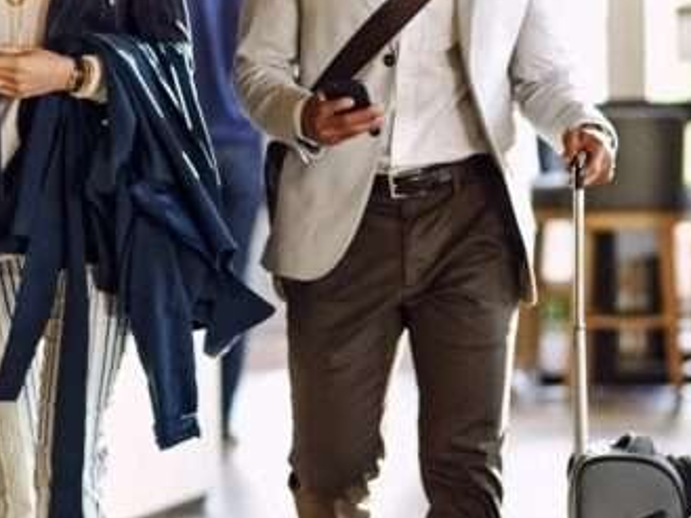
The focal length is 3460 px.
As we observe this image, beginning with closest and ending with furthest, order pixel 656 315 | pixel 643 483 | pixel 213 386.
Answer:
1. pixel 643 483
2. pixel 213 386
3. pixel 656 315

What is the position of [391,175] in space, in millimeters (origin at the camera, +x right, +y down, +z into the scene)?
(64, -116, 4773)

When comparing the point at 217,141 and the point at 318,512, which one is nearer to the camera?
the point at 318,512

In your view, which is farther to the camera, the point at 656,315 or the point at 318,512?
the point at 656,315

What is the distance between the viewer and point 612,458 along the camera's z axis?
15.6ft

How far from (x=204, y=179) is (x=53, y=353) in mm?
331

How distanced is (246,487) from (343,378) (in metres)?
5.23

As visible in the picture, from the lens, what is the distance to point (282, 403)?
1396 cm

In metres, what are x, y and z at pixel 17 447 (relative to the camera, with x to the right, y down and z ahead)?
(-0.46, 0.27, 4.89)

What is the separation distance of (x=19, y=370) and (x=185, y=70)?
528 millimetres

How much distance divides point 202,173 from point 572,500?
2.32 ft

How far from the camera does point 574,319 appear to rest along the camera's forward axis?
16.1ft

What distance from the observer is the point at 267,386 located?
48.6 ft

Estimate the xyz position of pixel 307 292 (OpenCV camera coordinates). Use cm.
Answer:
(-5, 5, 482)

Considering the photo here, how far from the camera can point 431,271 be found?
15.7 feet

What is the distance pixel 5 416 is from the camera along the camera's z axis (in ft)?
16.0

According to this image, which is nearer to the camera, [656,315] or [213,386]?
[213,386]

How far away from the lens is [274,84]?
4777 mm

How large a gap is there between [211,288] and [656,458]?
684 mm

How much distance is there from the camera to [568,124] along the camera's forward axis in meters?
4.77

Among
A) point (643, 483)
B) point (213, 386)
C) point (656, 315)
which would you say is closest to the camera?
point (643, 483)

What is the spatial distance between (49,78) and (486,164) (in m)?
0.62

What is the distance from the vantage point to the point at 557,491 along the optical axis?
977cm
